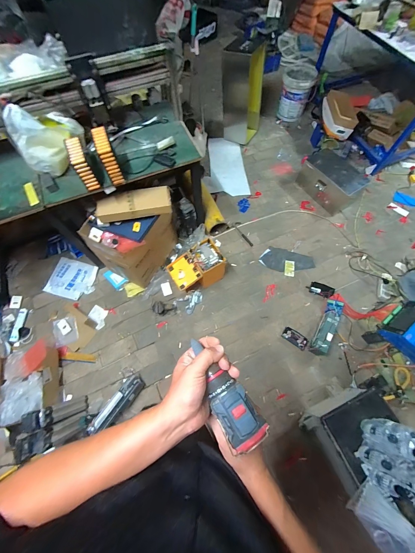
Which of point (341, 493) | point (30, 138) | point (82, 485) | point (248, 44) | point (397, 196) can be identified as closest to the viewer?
point (82, 485)

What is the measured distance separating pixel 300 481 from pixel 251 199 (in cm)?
187.4

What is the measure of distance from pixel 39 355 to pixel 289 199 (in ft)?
6.91

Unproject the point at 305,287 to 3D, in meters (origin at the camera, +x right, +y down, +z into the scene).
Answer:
(0.691, 0.080, 1.612)

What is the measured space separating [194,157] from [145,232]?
0.46m

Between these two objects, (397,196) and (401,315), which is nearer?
(401,315)

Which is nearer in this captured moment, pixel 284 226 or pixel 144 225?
pixel 144 225

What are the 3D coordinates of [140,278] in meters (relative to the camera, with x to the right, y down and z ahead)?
(-0.456, 0.011, 1.563)

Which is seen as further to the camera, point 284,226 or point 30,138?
point 284,226

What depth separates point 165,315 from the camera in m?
1.57

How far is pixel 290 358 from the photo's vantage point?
4.622ft

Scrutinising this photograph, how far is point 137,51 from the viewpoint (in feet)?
3.25

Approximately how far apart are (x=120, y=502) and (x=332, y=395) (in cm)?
139.6

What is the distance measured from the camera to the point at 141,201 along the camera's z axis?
121.0cm

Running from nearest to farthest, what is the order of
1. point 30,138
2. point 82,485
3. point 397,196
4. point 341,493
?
point 82,485 < point 30,138 < point 341,493 < point 397,196

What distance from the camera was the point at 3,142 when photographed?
1288mm

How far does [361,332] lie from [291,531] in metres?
1.44

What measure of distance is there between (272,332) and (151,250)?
959 millimetres

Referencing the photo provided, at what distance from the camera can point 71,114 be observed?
1.06m

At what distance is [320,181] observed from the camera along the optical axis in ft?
5.83

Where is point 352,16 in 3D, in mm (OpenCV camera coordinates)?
(1091, -1962, 1724)

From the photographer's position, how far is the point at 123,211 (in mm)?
1190

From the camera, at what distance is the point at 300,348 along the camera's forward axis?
1.42 meters
